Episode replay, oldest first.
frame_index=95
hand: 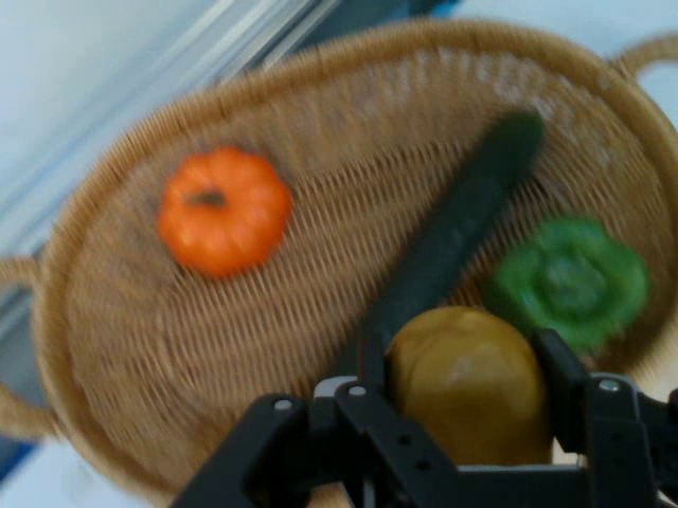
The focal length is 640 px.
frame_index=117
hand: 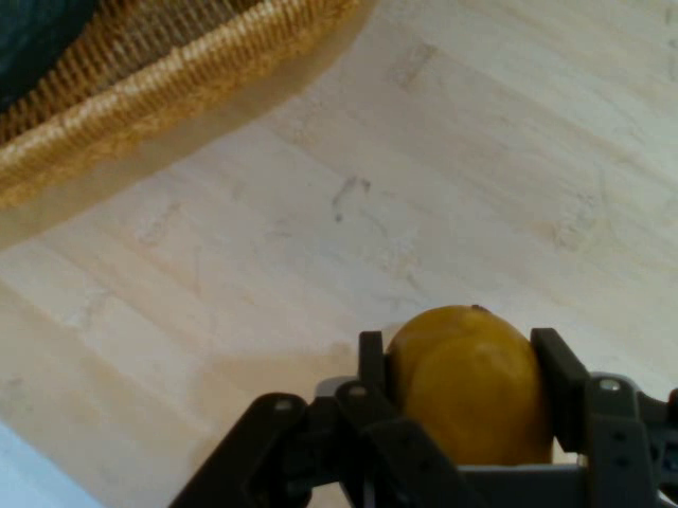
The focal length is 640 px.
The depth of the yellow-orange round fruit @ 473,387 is 15 centimetres.
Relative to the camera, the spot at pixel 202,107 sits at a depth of 25 centimetres.
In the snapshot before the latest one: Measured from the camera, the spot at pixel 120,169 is 39 centimetres away.
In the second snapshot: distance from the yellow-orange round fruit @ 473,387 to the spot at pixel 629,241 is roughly 13 centimetres
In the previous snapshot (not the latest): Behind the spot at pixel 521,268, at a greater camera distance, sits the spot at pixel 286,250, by 9 centimetres.
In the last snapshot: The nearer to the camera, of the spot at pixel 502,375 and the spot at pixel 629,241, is the spot at pixel 502,375.
